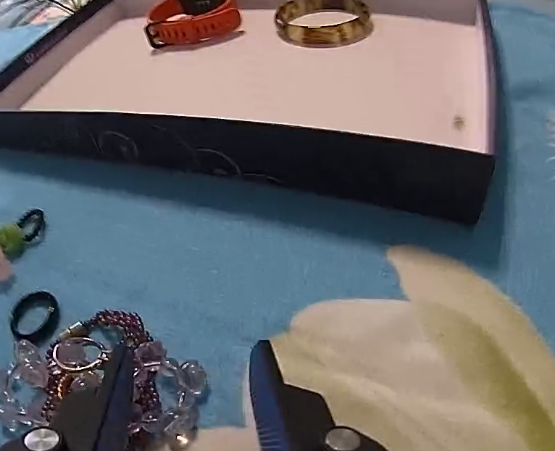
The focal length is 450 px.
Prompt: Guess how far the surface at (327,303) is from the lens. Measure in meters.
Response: 0.140

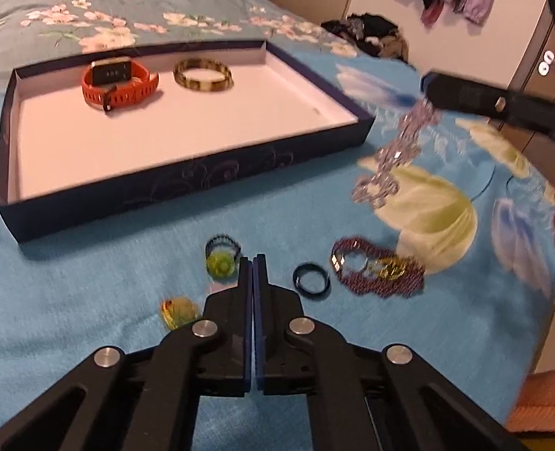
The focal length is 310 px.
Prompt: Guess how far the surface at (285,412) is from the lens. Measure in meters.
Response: 0.128

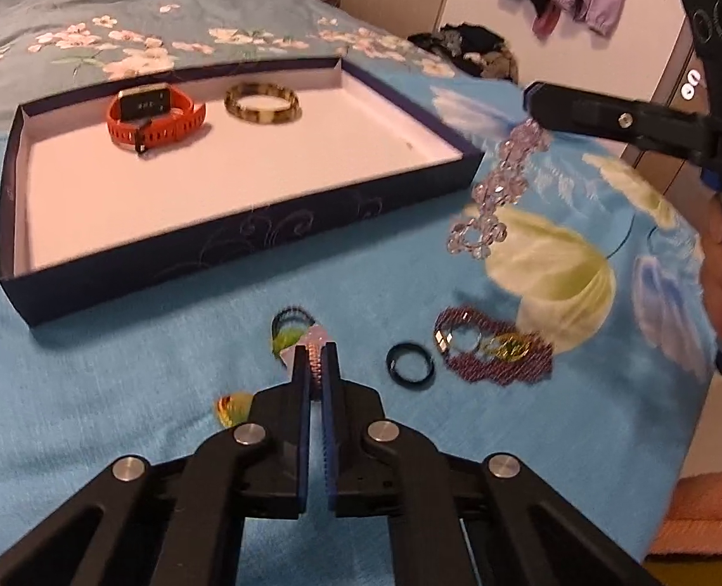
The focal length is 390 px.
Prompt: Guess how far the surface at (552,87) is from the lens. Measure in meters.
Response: 0.124

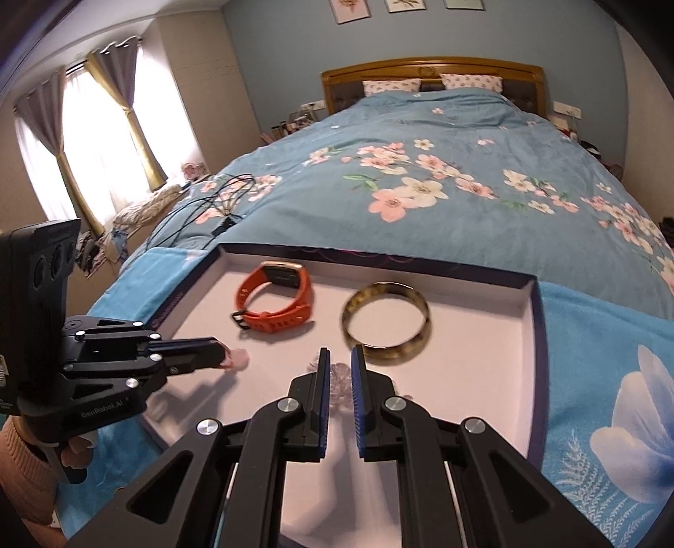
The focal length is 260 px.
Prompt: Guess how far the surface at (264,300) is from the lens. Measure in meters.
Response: 0.222

